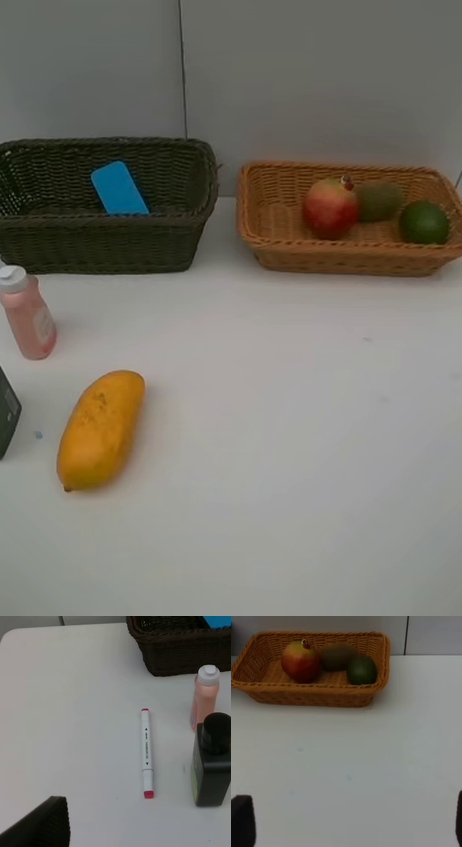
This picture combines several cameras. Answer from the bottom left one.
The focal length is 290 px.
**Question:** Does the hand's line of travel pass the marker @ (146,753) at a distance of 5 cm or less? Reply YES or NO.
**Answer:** NO.

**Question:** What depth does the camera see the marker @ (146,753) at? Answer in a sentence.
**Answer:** Relative to the camera, the marker @ (146,753) sits at a depth of 41.4 cm.

